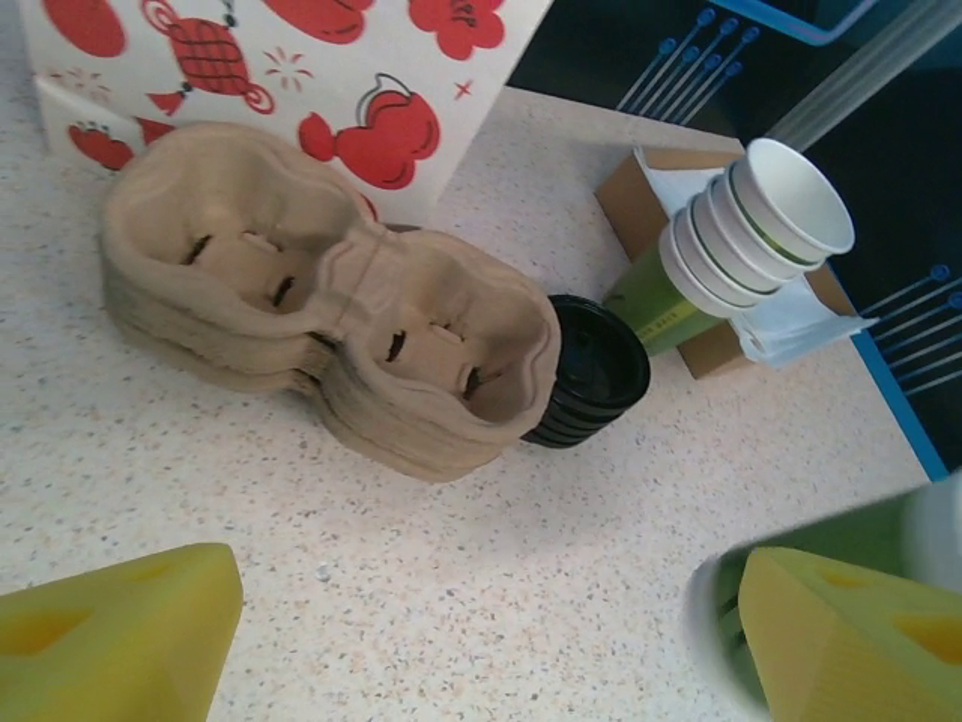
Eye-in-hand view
> If the photo were flipped horizontally, which side would the pulp cup carriers be on, left or right?
Right.
> Would the pulp cup carriers need a longer hook than the black lids to pull it in to the camera?
No.
> A hand sweeping in sideways from the left side of the frame would come level with which one first, the pulp cup carriers or the black lids?
The pulp cup carriers.
> If a second camera were placed far out along the first camera's view direction, facing back at it, which object would it see as closer, the black lids or the pulp cup carriers?
The black lids.
